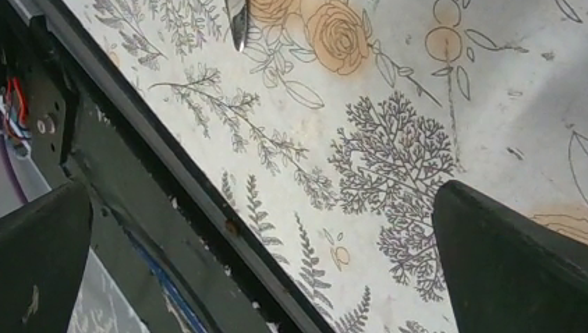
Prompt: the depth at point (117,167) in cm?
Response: Approximately 36.8 centimeters.

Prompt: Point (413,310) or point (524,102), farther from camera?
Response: That's point (413,310).

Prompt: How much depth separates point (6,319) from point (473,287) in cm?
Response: Roughly 2.4 centimeters.

